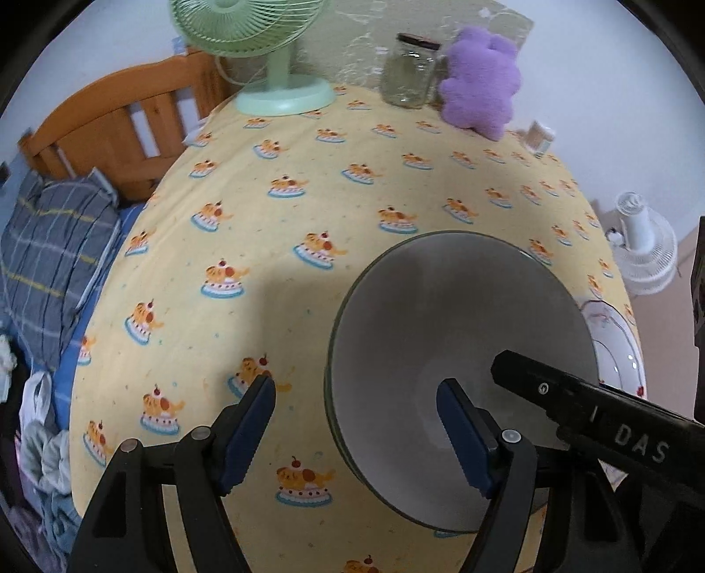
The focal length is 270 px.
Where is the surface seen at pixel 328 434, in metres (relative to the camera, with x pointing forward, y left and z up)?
(0.165, 0.018, -0.084)

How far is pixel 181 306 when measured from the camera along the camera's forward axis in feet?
0.605

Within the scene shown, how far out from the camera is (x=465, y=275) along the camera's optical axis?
12.1cm

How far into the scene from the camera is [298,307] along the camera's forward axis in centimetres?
19.9

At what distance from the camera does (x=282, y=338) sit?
188mm

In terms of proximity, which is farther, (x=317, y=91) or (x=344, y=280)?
(x=317, y=91)

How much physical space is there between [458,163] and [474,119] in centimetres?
13.8

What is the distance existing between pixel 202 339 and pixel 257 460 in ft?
0.312

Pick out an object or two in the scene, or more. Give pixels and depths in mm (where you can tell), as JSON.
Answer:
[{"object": "glass jar", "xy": [407, 71]}, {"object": "yellow cloth", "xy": [273, 246], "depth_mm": 218}, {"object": "green fan", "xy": [273, 57]}, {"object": "wooden bed", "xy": [110, 118]}, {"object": "striped pillow", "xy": [48, 238]}, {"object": "purple soft toy", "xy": [480, 83]}]

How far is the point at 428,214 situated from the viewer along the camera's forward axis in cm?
25.8

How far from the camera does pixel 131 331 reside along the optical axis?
0.167 metres

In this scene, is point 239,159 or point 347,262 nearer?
point 347,262

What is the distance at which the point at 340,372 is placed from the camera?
0.096m

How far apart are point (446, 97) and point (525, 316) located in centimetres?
42.4

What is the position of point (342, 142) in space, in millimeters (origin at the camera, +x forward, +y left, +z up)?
(295, 16, 207)

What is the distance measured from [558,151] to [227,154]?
0.703m

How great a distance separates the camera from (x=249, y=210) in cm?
23.1

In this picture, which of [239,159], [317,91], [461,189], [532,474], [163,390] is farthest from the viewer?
[317,91]
